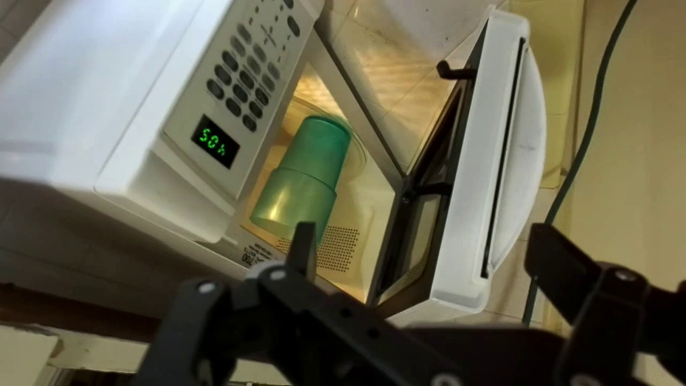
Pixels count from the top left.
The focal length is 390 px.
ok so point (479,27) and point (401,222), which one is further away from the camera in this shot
point (401,222)

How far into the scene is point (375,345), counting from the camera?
8.1 cm

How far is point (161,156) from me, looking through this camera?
22.2 cm

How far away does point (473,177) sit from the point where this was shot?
27.1 cm

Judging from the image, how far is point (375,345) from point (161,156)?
18.6 cm

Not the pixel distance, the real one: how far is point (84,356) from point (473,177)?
28.7 cm

